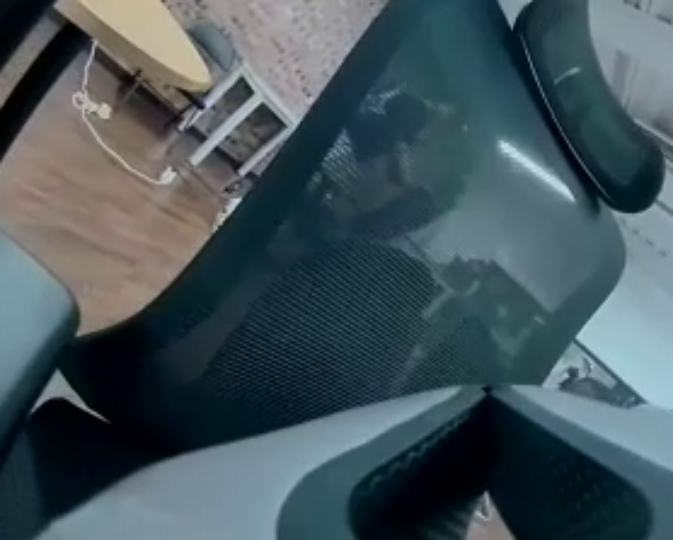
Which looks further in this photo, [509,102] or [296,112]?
[296,112]

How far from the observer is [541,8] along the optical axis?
0.247 m

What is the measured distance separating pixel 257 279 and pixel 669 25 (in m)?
2.593

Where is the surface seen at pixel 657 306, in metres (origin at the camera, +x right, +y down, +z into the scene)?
(3.354, 0.571, 2.960)

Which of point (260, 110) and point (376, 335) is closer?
point (376, 335)

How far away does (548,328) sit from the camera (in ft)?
1.299

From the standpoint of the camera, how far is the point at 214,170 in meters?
2.710

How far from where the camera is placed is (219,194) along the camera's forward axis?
8.269ft

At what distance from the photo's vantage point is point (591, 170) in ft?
1.102

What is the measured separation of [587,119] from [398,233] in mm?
268

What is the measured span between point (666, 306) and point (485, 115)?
4.285m

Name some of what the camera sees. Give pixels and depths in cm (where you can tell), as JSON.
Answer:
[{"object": "mesh backrest", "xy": [398, 223]}, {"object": "headrest", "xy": [589, 95], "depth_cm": 31.3}]

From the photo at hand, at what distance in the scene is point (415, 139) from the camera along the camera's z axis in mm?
275

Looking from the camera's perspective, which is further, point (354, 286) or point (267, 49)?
point (267, 49)

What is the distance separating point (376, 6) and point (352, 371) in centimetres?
331.6

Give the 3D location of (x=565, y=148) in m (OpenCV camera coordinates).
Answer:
(0.246, -0.131, 0.329)

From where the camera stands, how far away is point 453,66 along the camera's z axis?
0.265 meters

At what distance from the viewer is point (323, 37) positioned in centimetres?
271.1
